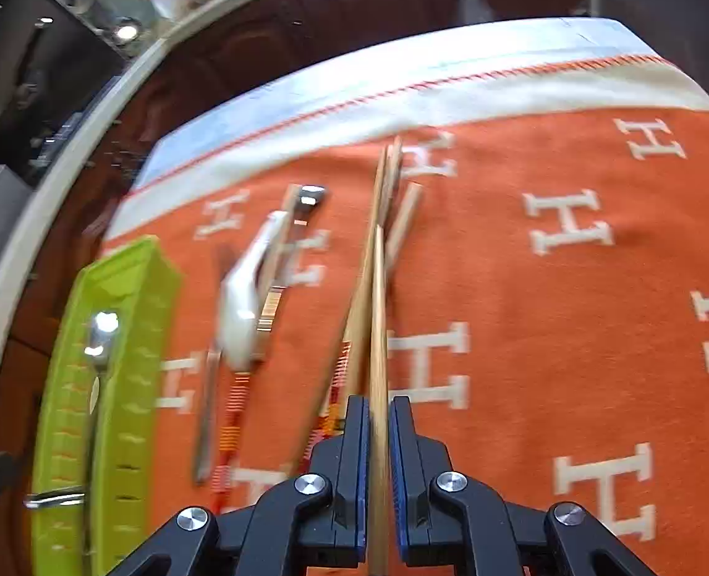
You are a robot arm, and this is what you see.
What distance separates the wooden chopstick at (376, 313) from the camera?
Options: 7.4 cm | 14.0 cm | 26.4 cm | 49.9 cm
14.0 cm
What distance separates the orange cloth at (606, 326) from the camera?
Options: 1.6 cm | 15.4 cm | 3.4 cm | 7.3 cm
15.4 cm
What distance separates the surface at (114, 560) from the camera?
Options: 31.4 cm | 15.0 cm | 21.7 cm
15.0 cm
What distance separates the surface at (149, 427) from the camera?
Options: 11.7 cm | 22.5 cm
22.5 cm
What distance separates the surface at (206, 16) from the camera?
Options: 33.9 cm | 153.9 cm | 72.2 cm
72.2 cm
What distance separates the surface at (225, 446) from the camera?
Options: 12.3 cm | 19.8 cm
19.8 cm
